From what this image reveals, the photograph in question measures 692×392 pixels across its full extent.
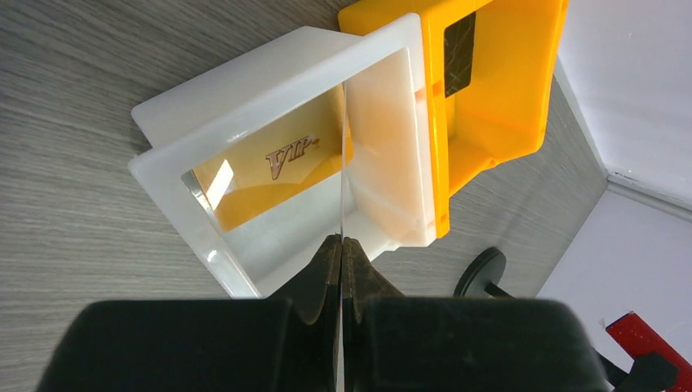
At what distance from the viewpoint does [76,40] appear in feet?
0.461

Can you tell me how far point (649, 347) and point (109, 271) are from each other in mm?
524

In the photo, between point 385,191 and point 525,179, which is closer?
point 385,191

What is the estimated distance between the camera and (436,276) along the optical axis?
0.450m

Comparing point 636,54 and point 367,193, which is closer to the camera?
point 367,193

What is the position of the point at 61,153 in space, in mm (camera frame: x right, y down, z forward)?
(-126, -19, 154)

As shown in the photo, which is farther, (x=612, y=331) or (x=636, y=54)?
(x=612, y=331)

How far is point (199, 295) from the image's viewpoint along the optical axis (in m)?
0.234

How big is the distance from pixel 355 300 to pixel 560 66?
45.9 cm

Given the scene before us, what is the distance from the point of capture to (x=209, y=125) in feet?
0.360

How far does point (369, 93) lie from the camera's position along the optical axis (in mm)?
181

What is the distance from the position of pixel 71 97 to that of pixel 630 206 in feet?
3.311

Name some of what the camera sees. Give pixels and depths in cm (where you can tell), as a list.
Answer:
- white bin (245, 98)
- orange-tan face marked VIP (277, 168): 19.0 cm
- dark card (459, 51): 24.7 cm

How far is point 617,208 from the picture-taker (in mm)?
814

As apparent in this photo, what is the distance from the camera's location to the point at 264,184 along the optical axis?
0.189 meters

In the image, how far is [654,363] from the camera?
0.380m

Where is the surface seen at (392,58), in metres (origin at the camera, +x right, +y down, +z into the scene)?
(0.020, -0.060, 0.153)

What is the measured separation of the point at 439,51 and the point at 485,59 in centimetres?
12.1
